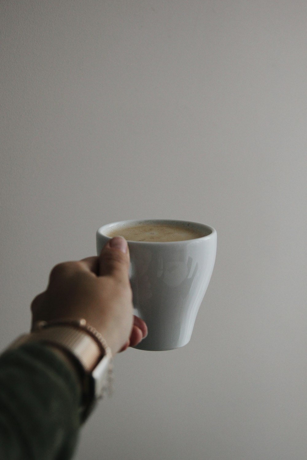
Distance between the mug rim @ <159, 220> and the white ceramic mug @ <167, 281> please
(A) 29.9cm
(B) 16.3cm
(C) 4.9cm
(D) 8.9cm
(D)
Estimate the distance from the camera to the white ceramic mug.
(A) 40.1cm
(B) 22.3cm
(A)
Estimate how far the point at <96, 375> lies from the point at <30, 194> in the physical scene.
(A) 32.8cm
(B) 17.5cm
(A)
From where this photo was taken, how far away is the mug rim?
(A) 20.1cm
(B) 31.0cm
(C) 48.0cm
(C)
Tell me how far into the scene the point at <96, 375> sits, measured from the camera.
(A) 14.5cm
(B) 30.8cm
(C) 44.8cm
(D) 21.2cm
(B)
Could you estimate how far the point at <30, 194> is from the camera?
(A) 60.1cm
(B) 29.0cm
(A)
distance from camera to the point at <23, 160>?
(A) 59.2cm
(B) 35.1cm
(A)
